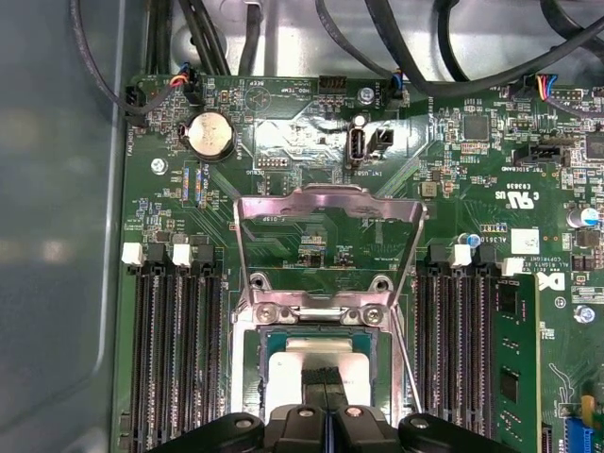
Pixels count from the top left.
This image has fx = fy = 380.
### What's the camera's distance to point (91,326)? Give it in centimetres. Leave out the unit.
15.1

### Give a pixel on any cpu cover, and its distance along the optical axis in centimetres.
(325,199), 11.5 cm

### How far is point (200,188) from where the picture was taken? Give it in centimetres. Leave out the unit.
17.1

